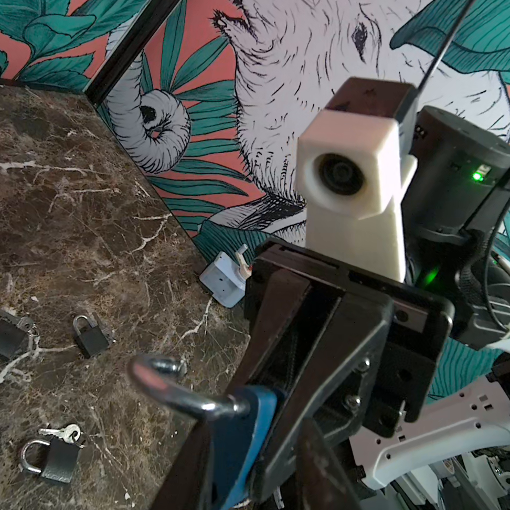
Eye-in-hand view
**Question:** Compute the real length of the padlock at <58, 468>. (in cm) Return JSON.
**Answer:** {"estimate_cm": 5.2}

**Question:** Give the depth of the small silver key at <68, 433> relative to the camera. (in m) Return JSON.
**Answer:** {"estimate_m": 0.360}

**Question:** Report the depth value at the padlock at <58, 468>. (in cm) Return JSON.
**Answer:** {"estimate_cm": 33.0}

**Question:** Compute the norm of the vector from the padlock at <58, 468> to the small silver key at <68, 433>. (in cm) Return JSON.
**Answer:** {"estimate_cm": 3.4}

